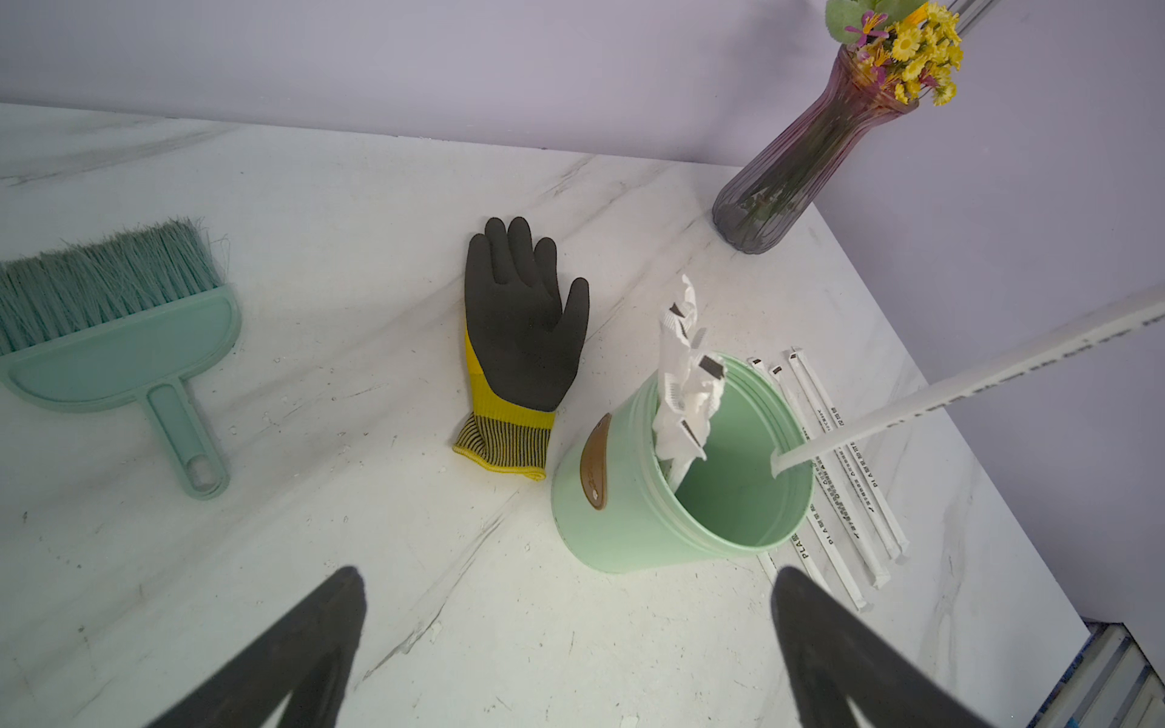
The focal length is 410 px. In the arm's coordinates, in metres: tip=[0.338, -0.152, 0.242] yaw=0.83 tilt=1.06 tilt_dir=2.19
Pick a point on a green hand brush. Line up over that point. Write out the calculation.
Green hand brush: at (119, 314)
Going straight down, the gripper lands at: (460, 615)
Gap right in the image ≈ -0.248 m
Gap up in the image ≈ 0.162 m
Image right, in the arm's axes = (cos(yaw), sin(yaw)) = (cos(0.83), sin(0.83)) = (0.675, 0.738)
Image up, in the arm's axes = (-sin(yaw), cos(yaw)) = (-0.738, 0.675)
Move = gap right × image right + gap up × image up = -0.248 × (0.675, 0.738) + 0.162 × (-0.738, 0.675) = (-0.287, -0.074) m
New position = tip + move = (0.338, -0.152) + (-0.287, -0.074) = (0.051, -0.226) m
Length of the move = √((-0.287)² + (-0.074)²) = 0.296 m
Lined up already (within 0.02 m)? 0.296 ≥ 0.02, so no
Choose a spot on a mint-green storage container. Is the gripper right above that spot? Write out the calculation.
Mint-green storage container: at (734, 511)
Going straight down, the gripper lands at: (460, 615)
Gap right in the image ≈ 0.145 m
Gap up in the image ≈ 0.049 m
Image right, in the arm's axes = (cos(yaw), sin(yaw)) = (cos(0.83), sin(0.83)) = (0.675, 0.738)
Image up, in the arm's axes = (-sin(yaw), cos(yaw)) = (-0.738, 0.675)
Move = gap right × image right + gap up × image up = 0.145 × (0.675, 0.738) + 0.049 × (-0.738, 0.675) = (0.062, 0.140) m
New position = tip + move = (0.338, -0.152) + (0.062, 0.140) = (0.400, -0.012) m
Length of the move = √(0.062² + 0.140²) = 0.153 m
Lined up (within 0.02 m)? 0.153 ≥ 0.02, so no
